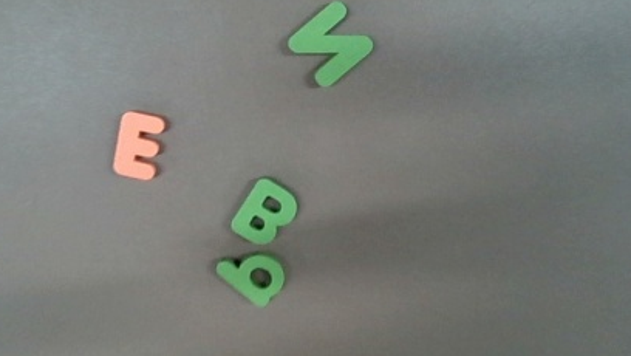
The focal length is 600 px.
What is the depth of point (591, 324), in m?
0.322
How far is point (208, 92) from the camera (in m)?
0.294
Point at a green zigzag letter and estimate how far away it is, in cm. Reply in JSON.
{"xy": [314, 41], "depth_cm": 28.3}
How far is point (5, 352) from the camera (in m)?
0.321
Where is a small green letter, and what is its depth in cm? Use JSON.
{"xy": [255, 276], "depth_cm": 31.3}
